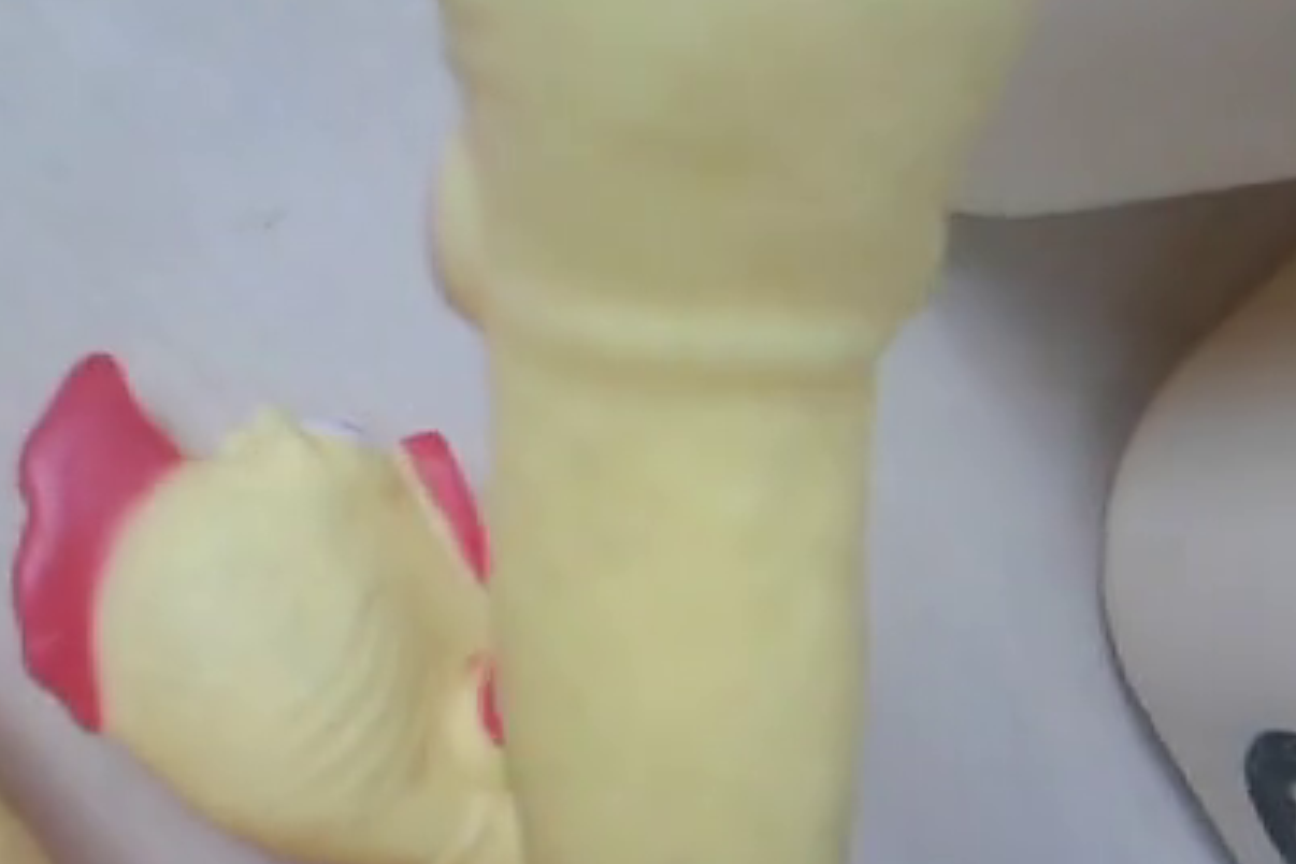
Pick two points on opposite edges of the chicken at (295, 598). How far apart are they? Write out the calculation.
Actual size ≈ 5.0 cm
Edge pixels: (239, 832), (335, 433)
Size in pixels = sqrt((335 - 239)^2 + (832 - 433)^2) = 410 px
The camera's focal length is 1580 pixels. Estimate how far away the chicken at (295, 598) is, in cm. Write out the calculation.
Depth = focal length * actual size / size in pixels = 1580 * 5.0 / 410 = 19.3 cm
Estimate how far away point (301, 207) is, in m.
0.22
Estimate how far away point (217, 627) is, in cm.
18.6
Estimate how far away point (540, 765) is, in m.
0.09
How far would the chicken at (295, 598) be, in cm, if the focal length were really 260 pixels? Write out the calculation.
Depth = focal length * actual size / size in pixels = 260 * 5.0 / 410 = 3.2 cm
